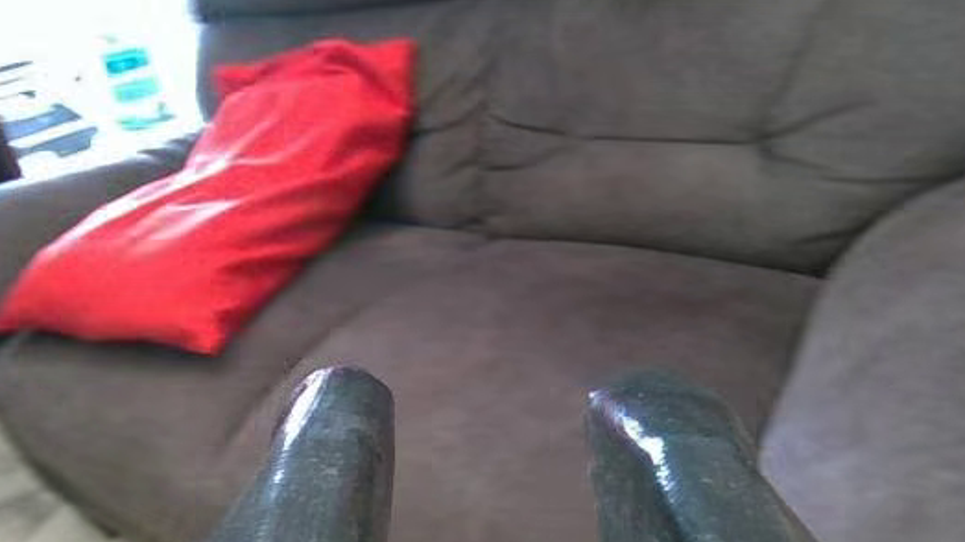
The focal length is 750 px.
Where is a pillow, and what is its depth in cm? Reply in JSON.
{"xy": [176, 264], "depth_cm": 81.9}
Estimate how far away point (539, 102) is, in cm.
91.3
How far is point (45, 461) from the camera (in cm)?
98.0
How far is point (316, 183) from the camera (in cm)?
93.3
